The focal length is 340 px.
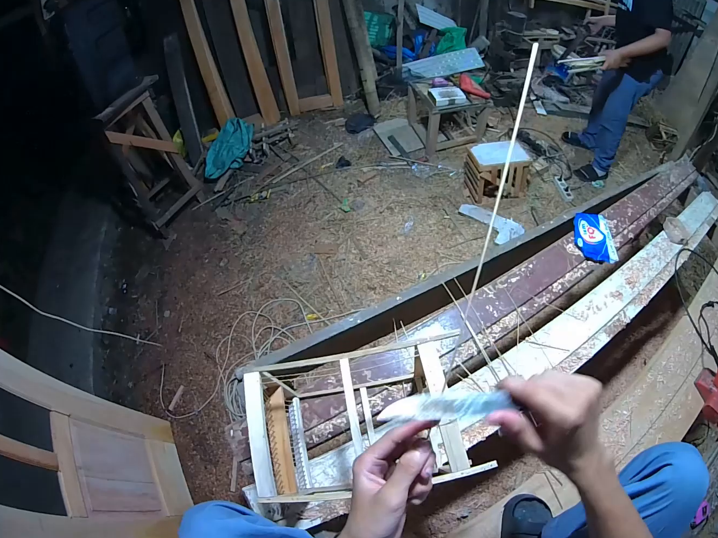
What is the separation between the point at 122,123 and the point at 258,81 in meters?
1.047

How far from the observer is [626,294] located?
2.252 ft

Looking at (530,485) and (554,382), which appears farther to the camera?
(530,485)

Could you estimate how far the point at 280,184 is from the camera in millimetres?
1940

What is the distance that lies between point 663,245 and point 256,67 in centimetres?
261.5

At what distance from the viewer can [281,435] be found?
1.733ft

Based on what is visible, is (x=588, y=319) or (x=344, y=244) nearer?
(x=588, y=319)

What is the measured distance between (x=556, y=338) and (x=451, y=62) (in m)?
2.333

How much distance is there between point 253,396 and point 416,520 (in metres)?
0.752

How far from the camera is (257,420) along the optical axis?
44.5 cm

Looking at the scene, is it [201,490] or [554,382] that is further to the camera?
[201,490]

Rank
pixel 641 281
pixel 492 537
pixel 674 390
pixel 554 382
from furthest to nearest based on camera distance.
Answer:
1. pixel 641 281
2. pixel 674 390
3. pixel 492 537
4. pixel 554 382

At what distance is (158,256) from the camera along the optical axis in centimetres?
175.9

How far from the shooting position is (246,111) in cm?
216.6

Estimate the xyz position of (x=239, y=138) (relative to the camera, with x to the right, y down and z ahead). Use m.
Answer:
(-0.787, -0.829, 1.934)

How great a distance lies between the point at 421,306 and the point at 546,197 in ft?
4.250

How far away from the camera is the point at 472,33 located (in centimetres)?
233.3

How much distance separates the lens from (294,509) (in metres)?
0.531

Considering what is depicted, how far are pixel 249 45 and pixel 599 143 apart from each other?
244.1 centimetres

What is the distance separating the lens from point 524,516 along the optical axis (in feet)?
1.465

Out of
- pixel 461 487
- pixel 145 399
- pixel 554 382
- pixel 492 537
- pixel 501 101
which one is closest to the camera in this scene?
pixel 554 382

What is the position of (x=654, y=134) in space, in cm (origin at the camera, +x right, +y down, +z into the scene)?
(238.5, -117.7, 177.2)

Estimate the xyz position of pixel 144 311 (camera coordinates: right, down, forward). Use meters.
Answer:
(-1.189, 0.216, 1.544)
